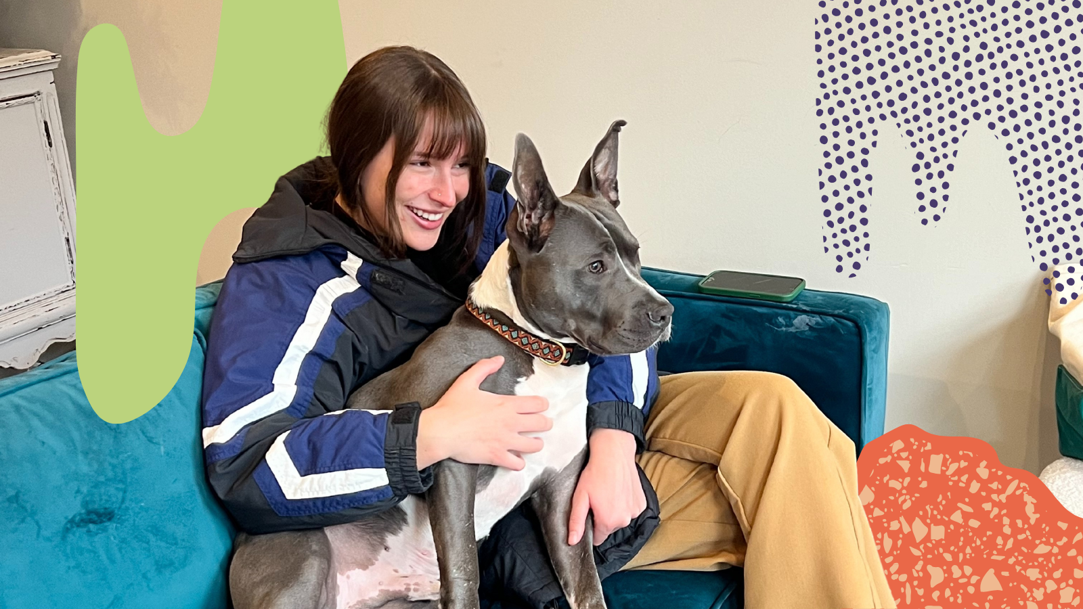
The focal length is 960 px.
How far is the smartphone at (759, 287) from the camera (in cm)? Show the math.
Opposite edges: (700, 281), (800, 291)
True size across the line of sight: about 22.0 cm
Apparent size = sqrt((800 - 700)^2 + (291 - 281)^2) = 100 px
Depth = focal length * true size / apparent size = 960 * 22.0 / 100 = 211.2 cm
